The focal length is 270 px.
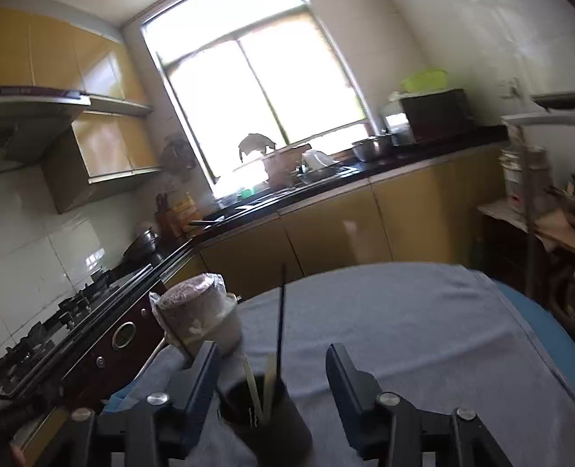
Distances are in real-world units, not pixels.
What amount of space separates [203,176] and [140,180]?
428mm

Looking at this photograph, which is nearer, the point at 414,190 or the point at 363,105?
the point at 414,190

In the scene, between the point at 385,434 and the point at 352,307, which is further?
the point at 352,307

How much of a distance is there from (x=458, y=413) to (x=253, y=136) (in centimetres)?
153.9

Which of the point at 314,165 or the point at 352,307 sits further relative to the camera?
the point at 314,165

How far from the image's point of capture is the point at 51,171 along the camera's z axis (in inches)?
38.10

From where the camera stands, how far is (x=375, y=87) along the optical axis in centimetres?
151.0

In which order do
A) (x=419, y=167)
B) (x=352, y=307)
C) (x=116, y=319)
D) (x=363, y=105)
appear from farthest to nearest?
1. (x=363, y=105)
2. (x=419, y=167)
3. (x=116, y=319)
4. (x=352, y=307)

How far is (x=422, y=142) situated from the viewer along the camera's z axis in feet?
3.956

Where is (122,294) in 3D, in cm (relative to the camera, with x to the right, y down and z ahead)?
(-49.9, 16.8, 69.1)

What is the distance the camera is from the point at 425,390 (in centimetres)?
26.3

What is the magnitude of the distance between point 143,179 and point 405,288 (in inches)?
66.51

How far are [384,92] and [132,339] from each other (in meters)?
1.854

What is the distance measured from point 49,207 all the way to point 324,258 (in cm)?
142.1

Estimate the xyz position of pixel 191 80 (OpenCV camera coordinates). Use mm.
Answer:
(-649, -1123, 1611)

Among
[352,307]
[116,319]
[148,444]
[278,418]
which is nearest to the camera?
[148,444]

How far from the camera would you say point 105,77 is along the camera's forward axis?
43.84 inches

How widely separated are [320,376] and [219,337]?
0.224 meters

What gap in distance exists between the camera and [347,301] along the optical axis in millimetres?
541

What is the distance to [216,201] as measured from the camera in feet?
5.790

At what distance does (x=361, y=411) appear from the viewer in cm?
7.0

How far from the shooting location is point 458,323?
0.343m

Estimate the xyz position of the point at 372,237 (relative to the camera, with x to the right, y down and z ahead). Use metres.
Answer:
(0.382, 0.008, 1.174)
